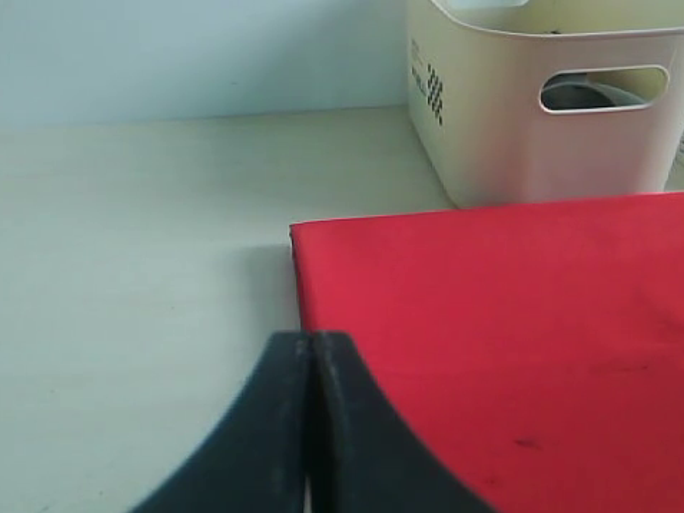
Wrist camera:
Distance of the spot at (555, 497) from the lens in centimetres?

32.8

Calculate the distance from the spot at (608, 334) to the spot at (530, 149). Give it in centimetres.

12.9

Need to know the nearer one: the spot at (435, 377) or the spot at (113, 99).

spot at (435, 377)

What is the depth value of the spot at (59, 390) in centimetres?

38.3

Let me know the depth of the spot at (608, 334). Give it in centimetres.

40.7

